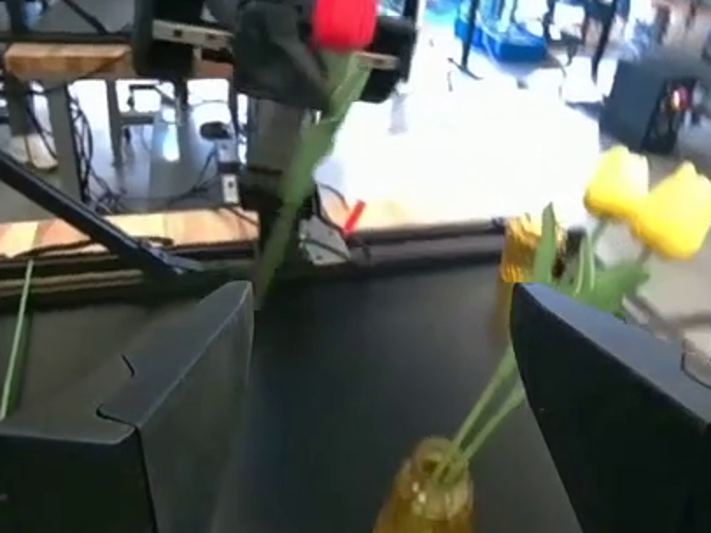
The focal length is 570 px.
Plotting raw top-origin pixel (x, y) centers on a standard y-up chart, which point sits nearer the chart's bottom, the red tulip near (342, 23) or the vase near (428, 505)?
the red tulip
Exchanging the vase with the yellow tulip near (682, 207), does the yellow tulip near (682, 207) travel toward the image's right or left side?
left
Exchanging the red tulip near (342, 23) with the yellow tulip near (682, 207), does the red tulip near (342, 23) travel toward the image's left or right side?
right
